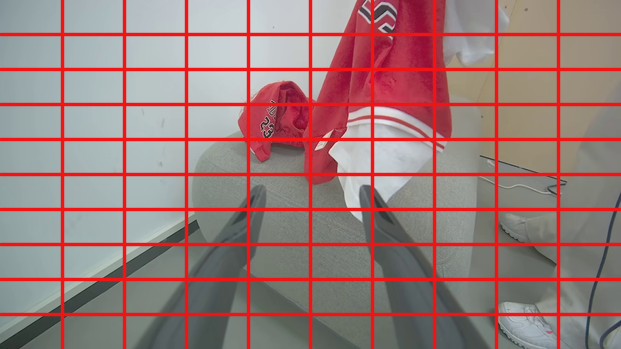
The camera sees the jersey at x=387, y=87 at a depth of 244 mm.
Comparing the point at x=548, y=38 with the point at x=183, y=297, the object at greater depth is the point at x=548, y=38.
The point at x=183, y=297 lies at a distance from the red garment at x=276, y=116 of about 413 mm.
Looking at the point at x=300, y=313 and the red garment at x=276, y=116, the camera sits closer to the red garment at x=276, y=116.
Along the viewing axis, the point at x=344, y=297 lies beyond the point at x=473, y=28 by 137 mm.
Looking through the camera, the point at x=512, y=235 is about 869 mm away.
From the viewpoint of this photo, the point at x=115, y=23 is 399 mm away.
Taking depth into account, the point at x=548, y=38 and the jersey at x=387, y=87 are 1530 mm apart.
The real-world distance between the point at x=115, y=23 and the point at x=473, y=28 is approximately 568 mm.
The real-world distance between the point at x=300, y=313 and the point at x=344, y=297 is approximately 238 mm.
